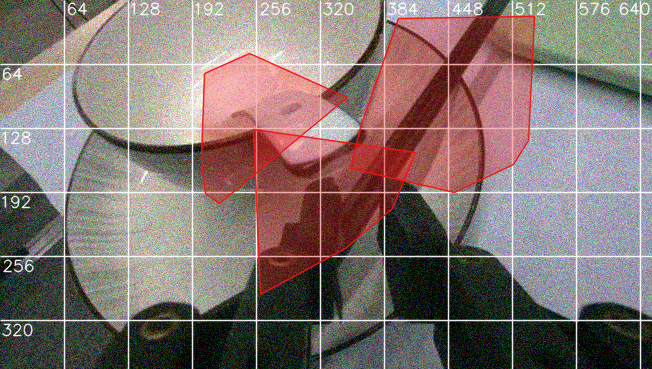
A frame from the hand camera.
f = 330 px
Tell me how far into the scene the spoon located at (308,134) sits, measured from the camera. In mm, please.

70 millimeters

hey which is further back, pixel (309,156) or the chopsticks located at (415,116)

The chopsticks located at (415,116)

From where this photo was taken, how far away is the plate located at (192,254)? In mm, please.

151 millimeters

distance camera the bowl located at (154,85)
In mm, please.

148 millimeters

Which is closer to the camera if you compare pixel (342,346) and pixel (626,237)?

Pixel (342,346)

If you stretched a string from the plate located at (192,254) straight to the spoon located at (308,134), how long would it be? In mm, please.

108 millimeters

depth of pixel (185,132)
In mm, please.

153 millimeters

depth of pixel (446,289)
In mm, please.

64 millimeters

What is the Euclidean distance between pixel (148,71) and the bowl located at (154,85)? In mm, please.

6 millimeters

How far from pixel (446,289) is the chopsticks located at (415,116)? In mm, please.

83 millimeters

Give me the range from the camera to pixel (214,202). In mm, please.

164 millimeters

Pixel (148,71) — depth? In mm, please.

146 millimeters

